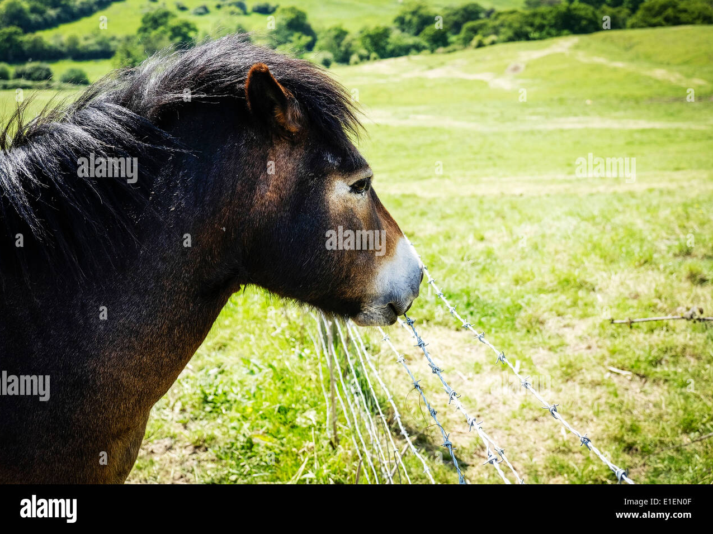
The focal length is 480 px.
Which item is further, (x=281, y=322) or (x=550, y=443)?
(x=281, y=322)

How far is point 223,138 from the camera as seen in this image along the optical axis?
2.24m

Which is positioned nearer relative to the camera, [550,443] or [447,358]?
[550,443]

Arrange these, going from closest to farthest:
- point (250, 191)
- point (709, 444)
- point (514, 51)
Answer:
point (250, 191)
point (709, 444)
point (514, 51)

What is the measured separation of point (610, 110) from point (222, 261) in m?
45.6

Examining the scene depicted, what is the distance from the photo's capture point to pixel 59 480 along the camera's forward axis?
2.15m

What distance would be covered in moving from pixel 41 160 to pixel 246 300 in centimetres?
493

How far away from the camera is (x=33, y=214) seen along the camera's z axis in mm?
2033

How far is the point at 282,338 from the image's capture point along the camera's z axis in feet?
19.5

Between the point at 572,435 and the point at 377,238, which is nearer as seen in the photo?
the point at 377,238

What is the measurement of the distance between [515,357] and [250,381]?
3103mm

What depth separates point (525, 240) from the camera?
9.28 metres

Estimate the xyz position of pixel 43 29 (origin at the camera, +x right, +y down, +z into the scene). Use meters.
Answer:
(-31.73, -24.15, 49.14)

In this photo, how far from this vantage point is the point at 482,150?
2753 centimetres

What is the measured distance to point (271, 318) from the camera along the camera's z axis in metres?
6.49

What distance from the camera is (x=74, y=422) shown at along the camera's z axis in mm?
2115

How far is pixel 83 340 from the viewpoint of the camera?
6.86ft

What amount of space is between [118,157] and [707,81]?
172 ft

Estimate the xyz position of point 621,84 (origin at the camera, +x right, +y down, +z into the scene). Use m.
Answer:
(27.26, -18.81, 49.99)

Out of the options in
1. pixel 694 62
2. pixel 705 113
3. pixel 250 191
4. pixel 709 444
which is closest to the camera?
pixel 250 191

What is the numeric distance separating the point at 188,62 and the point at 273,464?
3.27m

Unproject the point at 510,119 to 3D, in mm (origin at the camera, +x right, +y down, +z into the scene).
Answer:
(12791, -12254, 40179)
